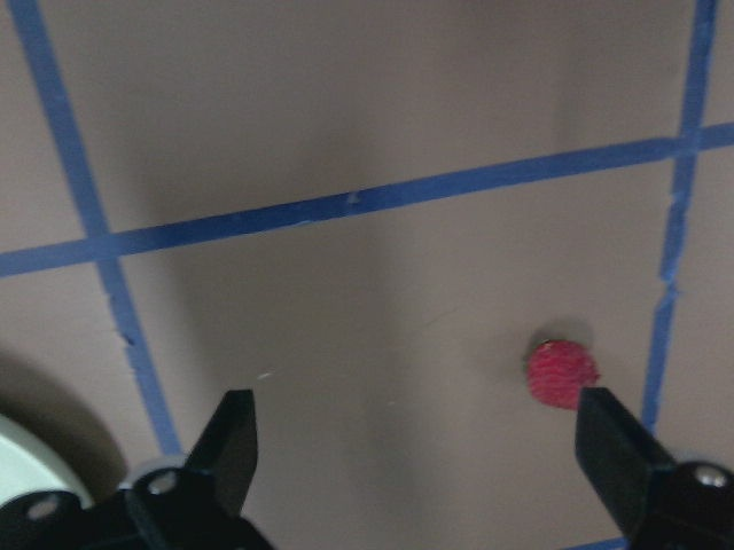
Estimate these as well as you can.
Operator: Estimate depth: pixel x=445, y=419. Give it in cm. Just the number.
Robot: 26.3
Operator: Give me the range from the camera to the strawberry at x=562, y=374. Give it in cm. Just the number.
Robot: 23.1
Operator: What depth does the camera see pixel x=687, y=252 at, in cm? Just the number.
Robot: 24.0
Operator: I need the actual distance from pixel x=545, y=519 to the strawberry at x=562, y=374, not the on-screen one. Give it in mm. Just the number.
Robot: 119
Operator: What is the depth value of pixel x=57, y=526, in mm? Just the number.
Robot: 88
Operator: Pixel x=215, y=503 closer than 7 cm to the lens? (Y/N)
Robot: N
